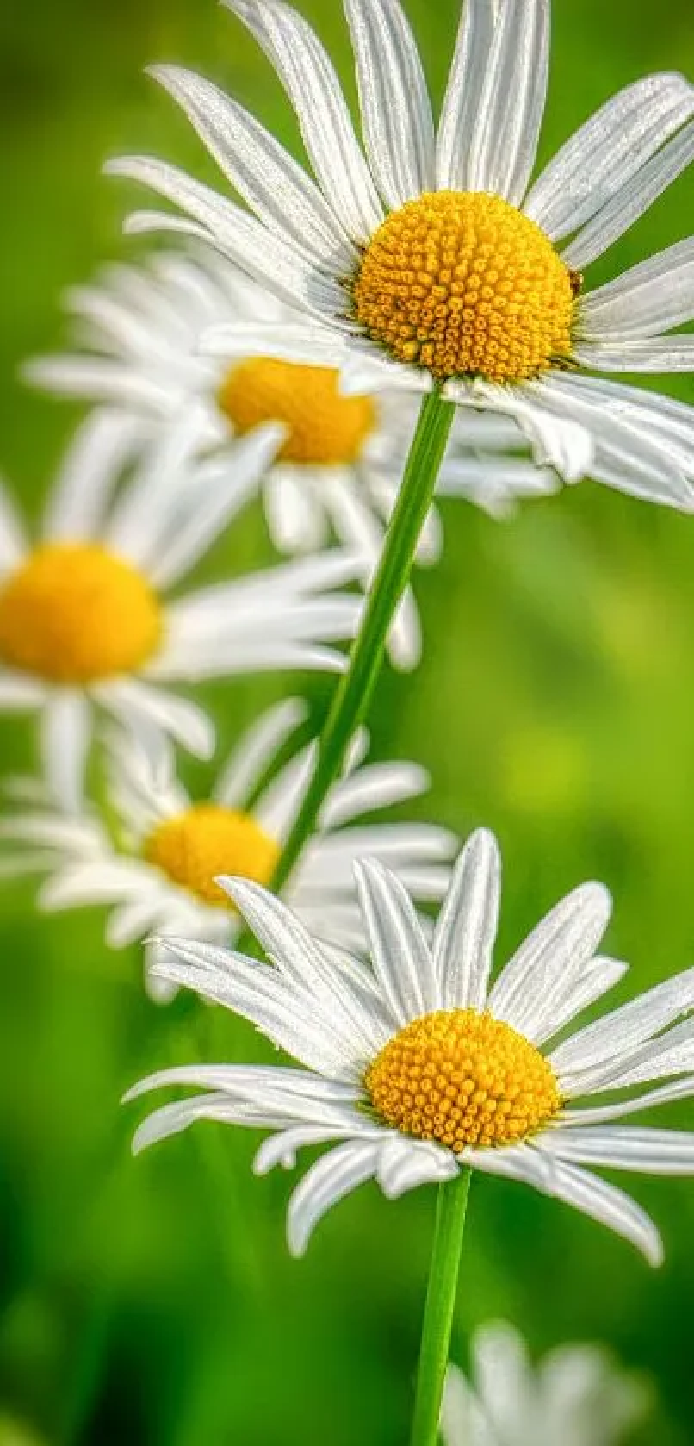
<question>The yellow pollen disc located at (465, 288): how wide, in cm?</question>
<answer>About 1.5 centimetres across.</answer>
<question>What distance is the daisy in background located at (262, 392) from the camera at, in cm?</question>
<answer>Roughly 30.5 centimetres from the viewpoint.</answer>
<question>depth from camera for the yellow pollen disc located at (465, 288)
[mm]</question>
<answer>That's 220 millimetres.</answer>
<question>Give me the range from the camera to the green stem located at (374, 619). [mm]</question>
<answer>About 214 millimetres.</answer>
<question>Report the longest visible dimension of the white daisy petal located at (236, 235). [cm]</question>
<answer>Roughly 1.7 centimetres at its longest.</answer>
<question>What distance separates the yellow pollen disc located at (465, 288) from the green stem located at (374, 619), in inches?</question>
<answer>Roughly 1.0 inches in a straight line.</answer>
